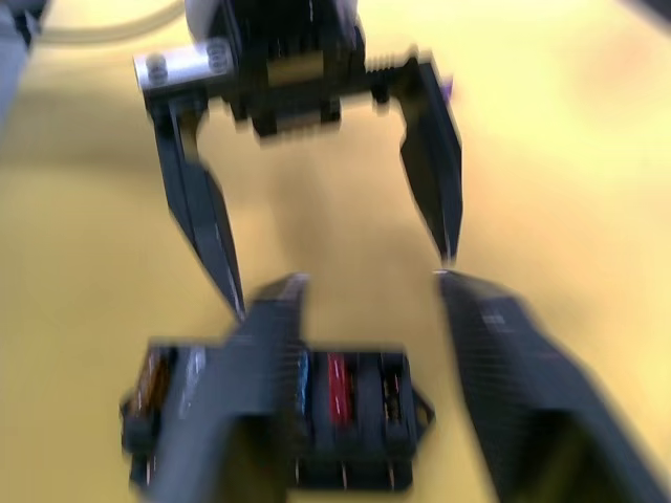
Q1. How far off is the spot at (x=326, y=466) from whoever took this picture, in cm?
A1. ~13.4 cm

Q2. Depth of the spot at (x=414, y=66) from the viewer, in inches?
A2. ~6.2 in

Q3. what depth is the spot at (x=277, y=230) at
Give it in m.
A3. ~0.205 m

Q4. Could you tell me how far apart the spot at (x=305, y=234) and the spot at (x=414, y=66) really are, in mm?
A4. ~90 mm

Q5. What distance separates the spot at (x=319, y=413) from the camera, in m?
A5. ~0.132 m

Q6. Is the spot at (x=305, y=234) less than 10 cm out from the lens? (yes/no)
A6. no

